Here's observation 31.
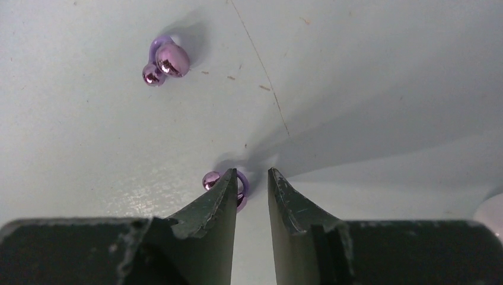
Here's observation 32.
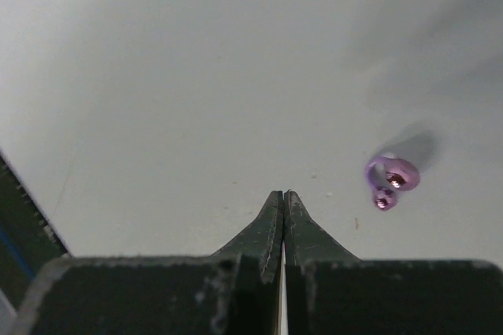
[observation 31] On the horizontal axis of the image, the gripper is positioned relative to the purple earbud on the right.
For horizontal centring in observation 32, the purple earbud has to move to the left.
